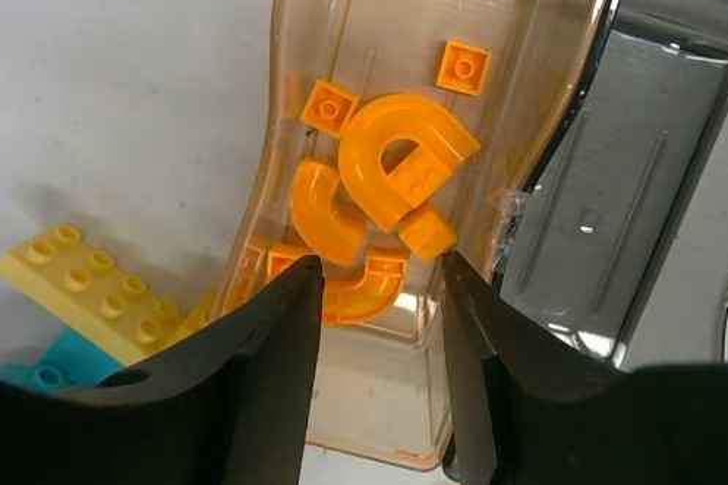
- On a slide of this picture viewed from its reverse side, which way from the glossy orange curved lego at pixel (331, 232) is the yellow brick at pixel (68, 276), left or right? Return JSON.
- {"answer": "right"}
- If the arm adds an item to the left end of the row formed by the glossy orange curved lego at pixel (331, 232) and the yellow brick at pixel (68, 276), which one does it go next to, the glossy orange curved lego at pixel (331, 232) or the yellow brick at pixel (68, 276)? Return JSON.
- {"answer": "the yellow brick"}
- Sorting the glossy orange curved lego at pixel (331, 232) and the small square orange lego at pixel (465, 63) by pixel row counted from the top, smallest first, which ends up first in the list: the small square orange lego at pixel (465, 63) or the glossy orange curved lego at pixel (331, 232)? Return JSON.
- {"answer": "the small square orange lego"}
